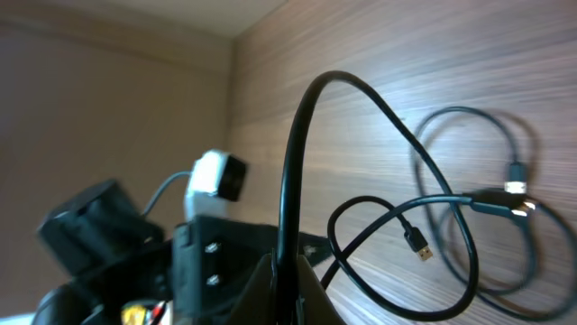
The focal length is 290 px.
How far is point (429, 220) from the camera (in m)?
0.382
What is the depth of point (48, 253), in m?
0.713
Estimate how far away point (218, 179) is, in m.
0.259
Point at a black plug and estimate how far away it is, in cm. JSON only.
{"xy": [416, 235], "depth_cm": 38.1}
